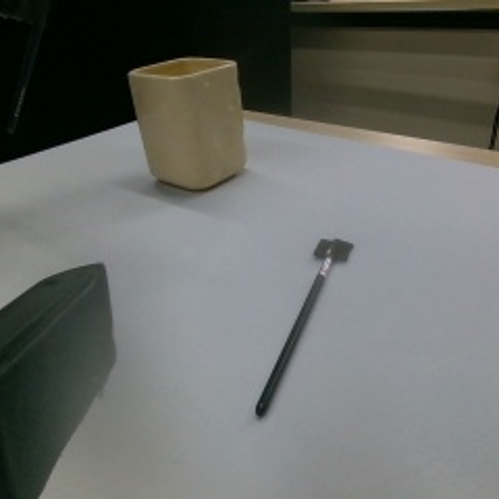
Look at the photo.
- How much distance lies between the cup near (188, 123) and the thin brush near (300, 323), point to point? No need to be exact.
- 23 centimetres
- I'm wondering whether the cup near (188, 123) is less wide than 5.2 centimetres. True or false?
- false
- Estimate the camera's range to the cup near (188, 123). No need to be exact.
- 40 centimetres
